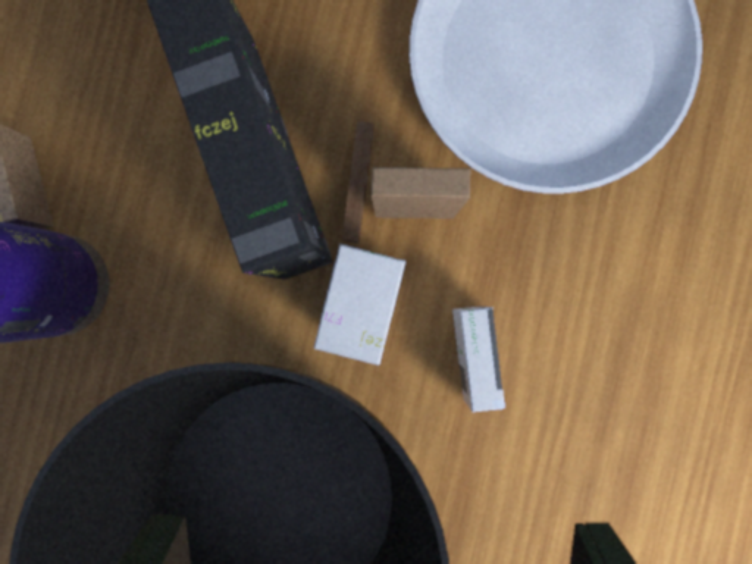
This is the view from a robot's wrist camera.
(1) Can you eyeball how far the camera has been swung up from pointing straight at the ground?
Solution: 2°
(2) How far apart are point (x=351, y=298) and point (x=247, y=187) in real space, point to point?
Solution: 7 cm
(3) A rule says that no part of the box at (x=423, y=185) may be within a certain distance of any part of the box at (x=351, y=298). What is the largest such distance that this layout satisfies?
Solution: 3 cm
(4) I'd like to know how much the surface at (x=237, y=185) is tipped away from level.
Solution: 0°
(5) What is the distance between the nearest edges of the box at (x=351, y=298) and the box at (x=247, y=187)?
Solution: 1 cm
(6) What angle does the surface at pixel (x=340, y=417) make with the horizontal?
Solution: 0°
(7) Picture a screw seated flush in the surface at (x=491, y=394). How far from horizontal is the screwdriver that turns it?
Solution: 90°
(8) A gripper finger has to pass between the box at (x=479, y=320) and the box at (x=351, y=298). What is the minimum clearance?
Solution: 4 cm
